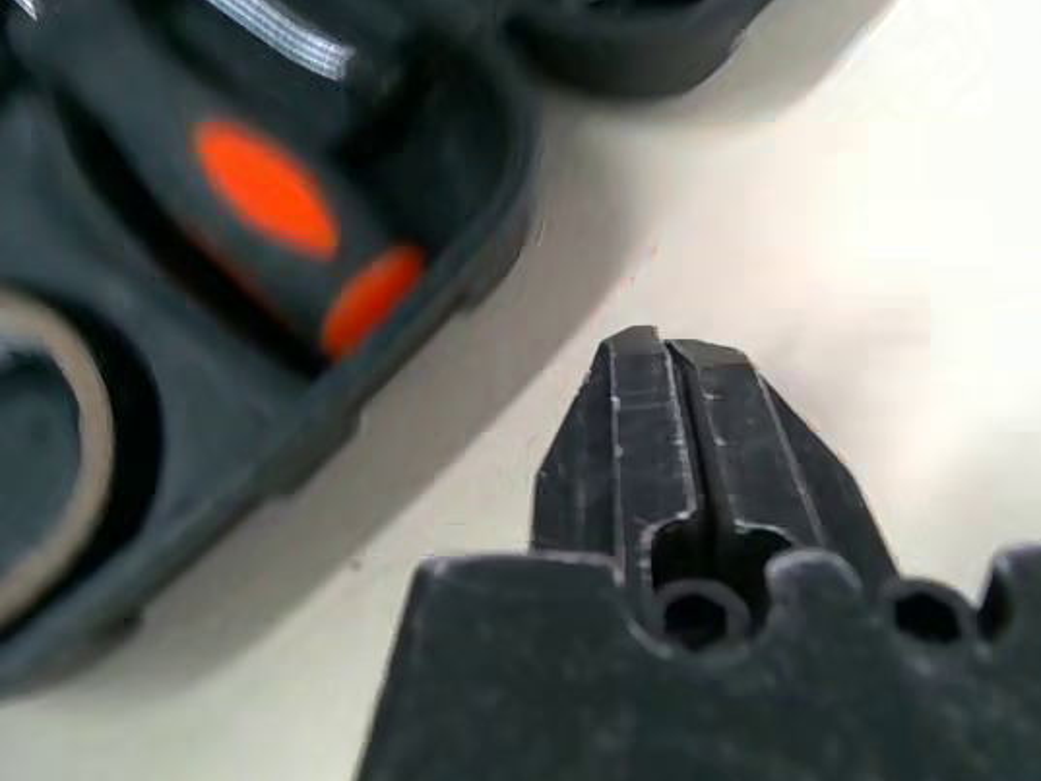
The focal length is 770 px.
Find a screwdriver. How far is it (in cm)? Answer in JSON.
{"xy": [278, 221], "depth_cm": 13.1}
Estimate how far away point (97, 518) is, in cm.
12.0
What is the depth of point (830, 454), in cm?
7.8
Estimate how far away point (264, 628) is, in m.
0.135
